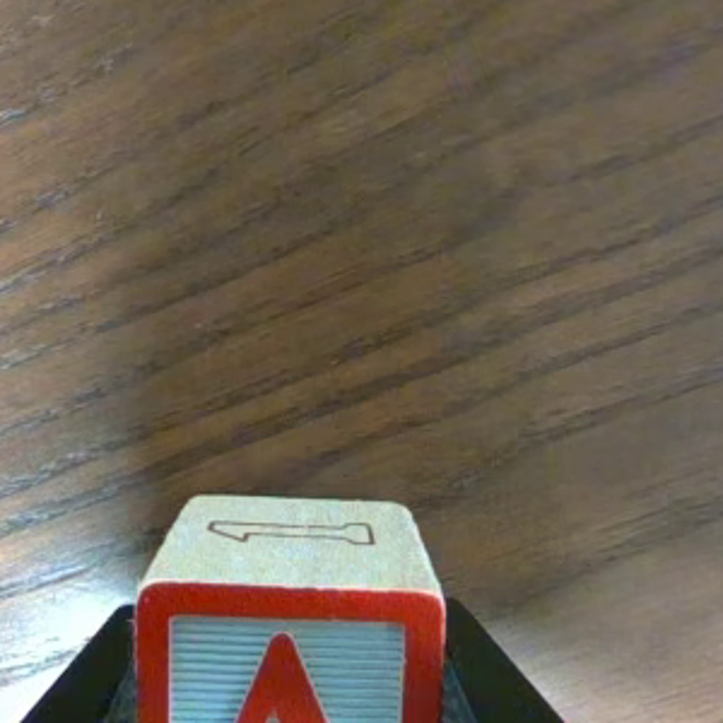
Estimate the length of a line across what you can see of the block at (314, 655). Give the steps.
Actual size ≈ 2.9 cm
Endpoints: (136, 655), (442, 655)
Apparent size = 442 - 136 = 306 px
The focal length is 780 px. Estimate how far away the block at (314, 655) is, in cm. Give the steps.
Distance = focal length · actual size / apparent size = 780 · 2.9 / 306 = 7.4 cm
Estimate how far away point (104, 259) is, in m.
0.101
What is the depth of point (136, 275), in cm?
10.1
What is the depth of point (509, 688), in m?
0.070
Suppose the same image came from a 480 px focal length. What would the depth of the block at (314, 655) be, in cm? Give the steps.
Distance = focal length · actual size / apparent size = 480 · 2.9 / 306 = 4.5 cm
